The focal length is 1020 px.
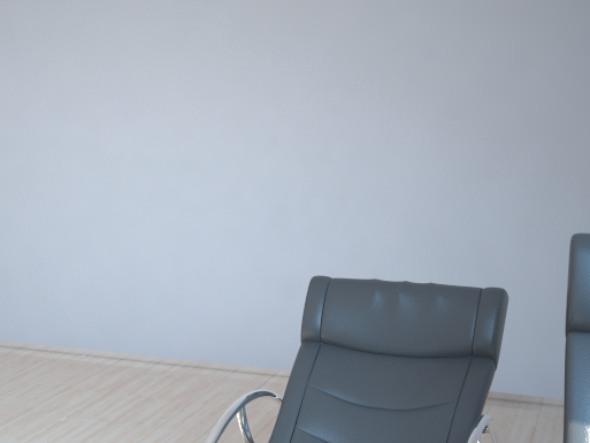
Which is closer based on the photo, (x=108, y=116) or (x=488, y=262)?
(x=488, y=262)

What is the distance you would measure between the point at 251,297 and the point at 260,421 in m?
0.99

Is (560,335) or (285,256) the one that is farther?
(285,256)

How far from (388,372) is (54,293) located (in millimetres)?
3222

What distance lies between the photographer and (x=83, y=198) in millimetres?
6188

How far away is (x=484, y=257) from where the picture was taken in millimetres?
5512

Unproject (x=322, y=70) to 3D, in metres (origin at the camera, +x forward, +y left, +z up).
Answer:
(5.64, -0.14, 0.81)

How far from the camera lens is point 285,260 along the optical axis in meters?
5.85

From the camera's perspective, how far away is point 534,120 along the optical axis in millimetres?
5351

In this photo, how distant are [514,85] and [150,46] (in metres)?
2.05

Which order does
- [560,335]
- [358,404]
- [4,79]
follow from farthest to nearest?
[4,79] > [560,335] > [358,404]

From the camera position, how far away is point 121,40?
5.98 m

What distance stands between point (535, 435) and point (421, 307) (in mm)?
1583

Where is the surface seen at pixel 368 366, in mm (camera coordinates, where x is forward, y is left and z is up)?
(3748, -268, -531)

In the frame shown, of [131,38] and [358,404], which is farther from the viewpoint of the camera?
[131,38]

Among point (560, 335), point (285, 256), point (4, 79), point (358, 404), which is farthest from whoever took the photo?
point (4, 79)

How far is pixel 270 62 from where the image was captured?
18.8 feet

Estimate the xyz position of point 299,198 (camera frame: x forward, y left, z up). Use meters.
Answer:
(5.78, -0.02, 0.13)

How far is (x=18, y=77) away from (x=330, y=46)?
1977mm

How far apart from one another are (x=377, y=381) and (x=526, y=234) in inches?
79.9

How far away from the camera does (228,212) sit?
5.92 metres

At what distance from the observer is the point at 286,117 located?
574 centimetres

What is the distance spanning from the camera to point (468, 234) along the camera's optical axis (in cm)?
552
